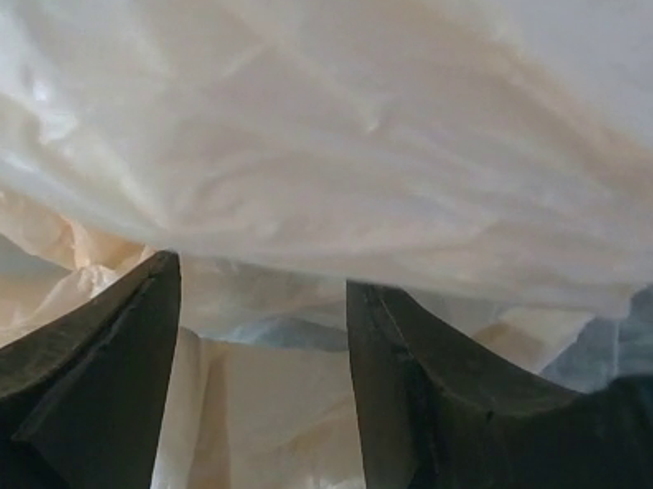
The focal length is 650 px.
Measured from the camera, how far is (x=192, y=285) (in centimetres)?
16.6

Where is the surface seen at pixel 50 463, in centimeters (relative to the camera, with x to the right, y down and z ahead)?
(-3.0, 2.4, 7.1)

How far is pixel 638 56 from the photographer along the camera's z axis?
0.148 m

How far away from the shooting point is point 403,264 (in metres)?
0.147

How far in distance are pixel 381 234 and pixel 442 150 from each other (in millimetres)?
23

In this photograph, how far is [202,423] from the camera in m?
0.184

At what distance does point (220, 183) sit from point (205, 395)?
71 mm

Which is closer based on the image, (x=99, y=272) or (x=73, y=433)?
(x=73, y=433)

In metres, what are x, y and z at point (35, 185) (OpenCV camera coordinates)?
(-0.070, -0.014, 0.151)

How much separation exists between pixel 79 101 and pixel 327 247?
2.57 inches

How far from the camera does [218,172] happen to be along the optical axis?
142 millimetres

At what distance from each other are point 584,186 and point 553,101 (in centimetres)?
2.0

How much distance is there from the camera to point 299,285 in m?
0.171

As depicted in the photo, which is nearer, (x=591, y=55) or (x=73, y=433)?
(x=73, y=433)

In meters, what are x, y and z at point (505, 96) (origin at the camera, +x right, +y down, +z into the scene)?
(0.038, -0.032, 0.139)

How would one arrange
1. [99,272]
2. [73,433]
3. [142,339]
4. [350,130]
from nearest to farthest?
1. [73,433]
2. [142,339]
3. [350,130]
4. [99,272]

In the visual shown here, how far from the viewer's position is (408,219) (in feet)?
0.471

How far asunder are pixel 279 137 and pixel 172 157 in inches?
0.95

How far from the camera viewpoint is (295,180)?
0.142 m

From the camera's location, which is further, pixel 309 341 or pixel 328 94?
pixel 309 341

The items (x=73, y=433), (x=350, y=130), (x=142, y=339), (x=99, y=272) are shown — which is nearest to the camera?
(x=73, y=433)

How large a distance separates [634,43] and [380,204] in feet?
0.227

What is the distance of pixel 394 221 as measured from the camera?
0.473 ft
